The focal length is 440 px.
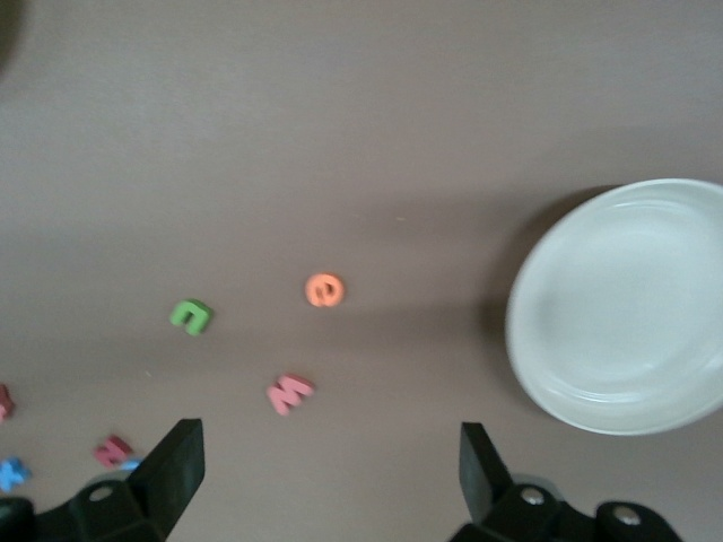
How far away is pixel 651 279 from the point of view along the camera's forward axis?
1.072 feet

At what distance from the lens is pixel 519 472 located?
1.244 feet

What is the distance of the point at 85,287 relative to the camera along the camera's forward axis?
336mm

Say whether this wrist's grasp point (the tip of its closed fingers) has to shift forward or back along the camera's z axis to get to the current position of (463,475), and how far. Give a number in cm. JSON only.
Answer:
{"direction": "back", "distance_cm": 2.2}

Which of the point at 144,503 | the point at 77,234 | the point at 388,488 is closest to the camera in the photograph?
the point at 144,503

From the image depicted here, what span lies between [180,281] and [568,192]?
296 millimetres

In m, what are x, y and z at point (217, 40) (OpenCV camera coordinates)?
(-0.098, -0.155, 0.289)

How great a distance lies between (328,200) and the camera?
31.7 centimetres

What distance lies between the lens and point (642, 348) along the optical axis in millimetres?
343

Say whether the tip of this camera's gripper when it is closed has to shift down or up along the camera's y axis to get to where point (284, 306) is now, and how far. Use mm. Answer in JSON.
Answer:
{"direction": "up", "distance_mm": 34}

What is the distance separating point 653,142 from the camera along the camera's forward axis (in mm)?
304

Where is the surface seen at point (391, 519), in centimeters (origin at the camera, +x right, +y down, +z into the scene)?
(2.5, 22.4, 39.4)

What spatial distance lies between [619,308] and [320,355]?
0.770 feet

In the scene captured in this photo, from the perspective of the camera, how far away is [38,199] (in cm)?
31.9

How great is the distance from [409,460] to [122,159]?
1.080 feet

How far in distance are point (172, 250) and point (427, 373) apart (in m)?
0.220

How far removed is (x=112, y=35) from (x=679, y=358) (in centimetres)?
47.9

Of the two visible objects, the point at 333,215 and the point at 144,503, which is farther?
the point at 333,215

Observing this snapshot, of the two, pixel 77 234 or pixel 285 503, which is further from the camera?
pixel 285 503

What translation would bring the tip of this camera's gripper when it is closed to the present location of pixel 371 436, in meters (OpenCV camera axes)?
(0.017, 0.079, 0.206)

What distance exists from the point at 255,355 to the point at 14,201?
0.692 ft

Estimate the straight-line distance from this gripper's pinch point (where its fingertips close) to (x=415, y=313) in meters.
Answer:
0.185

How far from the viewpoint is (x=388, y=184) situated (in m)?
0.313

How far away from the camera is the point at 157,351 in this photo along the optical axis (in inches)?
13.78

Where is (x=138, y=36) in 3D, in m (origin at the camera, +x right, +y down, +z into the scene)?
(-0.151, -0.158, 0.289)

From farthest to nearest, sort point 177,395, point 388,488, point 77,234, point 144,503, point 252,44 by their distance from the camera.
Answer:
1. point 388,488
2. point 177,395
3. point 77,234
4. point 252,44
5. point 144,503

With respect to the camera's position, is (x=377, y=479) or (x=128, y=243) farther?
(x=377, y=479)
